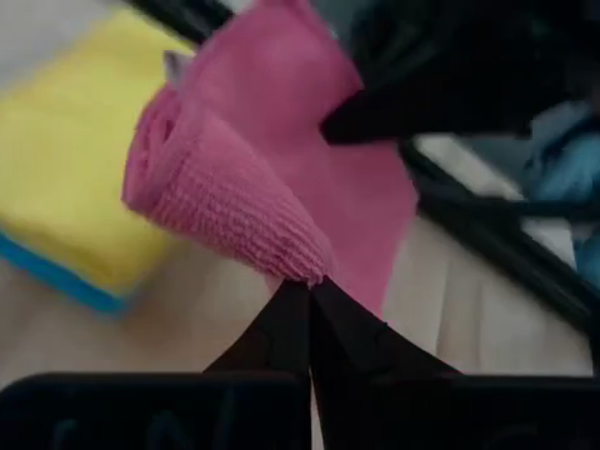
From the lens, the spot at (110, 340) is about 21.6 cm away.
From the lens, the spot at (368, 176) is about 19.4 cm away.
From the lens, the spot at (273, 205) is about 11.0 cm away.
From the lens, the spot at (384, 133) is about 17.8 cm away.
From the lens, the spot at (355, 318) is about 7.9 cm away.
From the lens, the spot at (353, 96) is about 17.8 cm away.
